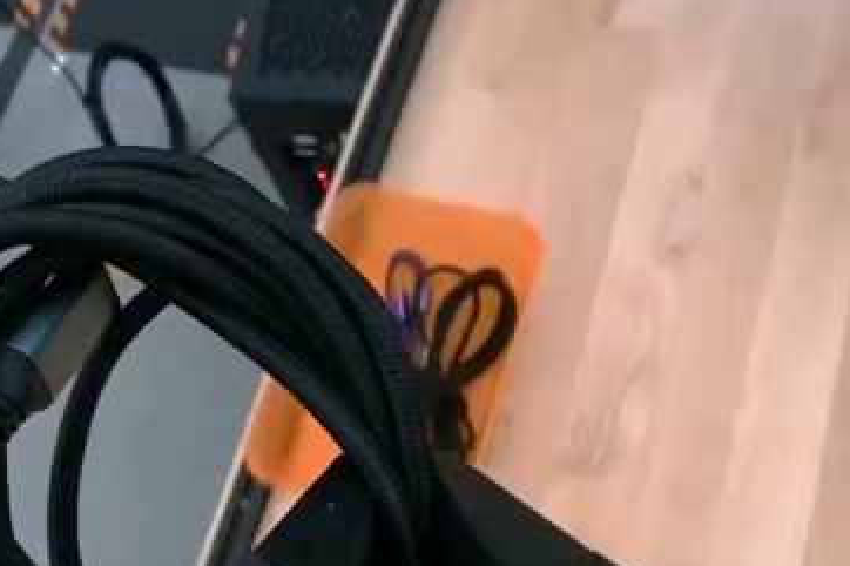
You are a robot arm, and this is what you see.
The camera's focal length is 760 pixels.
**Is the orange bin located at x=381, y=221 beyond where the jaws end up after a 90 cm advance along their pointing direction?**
no

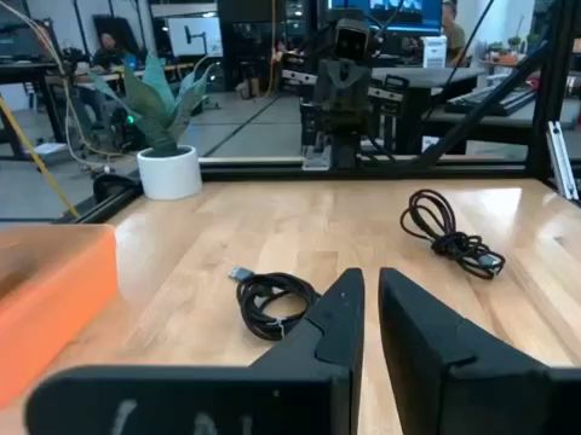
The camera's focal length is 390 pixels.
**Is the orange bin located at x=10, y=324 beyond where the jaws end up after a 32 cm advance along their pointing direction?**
no

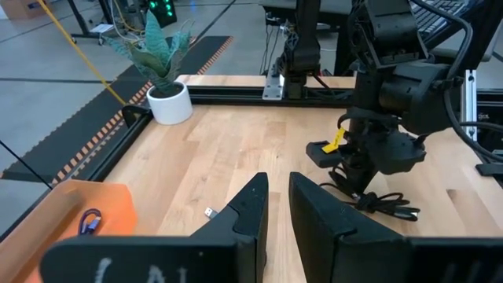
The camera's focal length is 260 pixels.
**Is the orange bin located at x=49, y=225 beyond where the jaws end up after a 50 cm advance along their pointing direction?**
no

